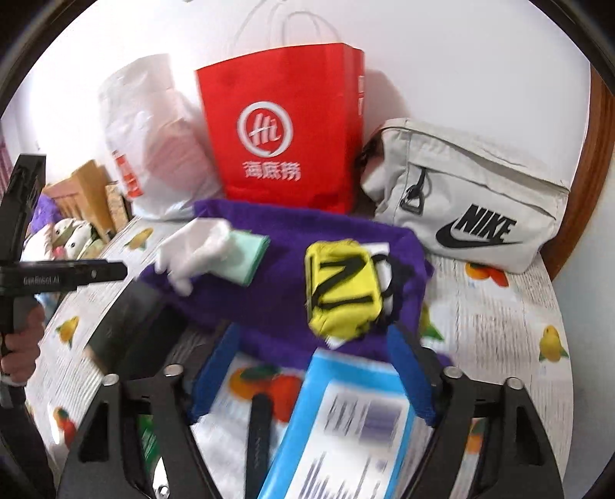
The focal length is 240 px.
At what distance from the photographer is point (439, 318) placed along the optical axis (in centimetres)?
25.1

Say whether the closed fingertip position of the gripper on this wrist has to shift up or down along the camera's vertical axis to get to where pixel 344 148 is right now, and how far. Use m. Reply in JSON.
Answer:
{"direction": "up", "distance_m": 0.182}

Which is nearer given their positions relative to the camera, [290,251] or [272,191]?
[290,251]

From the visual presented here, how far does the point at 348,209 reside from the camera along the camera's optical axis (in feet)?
1.185

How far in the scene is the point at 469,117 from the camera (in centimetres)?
27.8

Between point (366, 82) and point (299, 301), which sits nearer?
point (299, 301)

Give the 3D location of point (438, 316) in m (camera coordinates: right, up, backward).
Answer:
(0.152, -0.068, -0.253)

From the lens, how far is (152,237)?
1.264 ft

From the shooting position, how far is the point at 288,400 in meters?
0.199

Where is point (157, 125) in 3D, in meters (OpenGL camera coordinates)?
(-0.249, 0.217, -0.272)

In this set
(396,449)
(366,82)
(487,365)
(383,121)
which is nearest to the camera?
(396,449)

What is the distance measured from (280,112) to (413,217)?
22.7 cm

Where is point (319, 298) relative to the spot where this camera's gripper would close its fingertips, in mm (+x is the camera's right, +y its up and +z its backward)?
(6, 1, -100)

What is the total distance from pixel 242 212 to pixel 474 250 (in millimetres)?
363

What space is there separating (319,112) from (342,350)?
0.904ft

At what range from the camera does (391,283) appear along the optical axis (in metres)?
0.223

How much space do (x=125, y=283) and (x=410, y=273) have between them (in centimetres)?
43.1

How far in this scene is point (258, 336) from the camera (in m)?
0.211

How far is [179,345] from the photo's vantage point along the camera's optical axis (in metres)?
0.238

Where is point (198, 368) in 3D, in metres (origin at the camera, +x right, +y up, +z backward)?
(-0.041, -0.038, -0.071)

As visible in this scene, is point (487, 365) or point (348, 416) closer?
point (348, 416)

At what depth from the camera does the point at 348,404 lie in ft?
0.470

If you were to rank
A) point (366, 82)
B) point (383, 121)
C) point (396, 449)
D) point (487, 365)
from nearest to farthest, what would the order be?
point (396, 449), point (487, 365), point (366, 82), point (383, 121)

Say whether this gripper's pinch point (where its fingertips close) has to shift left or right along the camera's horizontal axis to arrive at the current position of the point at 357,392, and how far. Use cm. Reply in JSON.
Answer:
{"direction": "right", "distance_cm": 3.1}

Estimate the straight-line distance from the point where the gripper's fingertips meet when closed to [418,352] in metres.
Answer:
0.062

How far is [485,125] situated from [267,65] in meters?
0.358

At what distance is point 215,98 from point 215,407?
0.399 meters
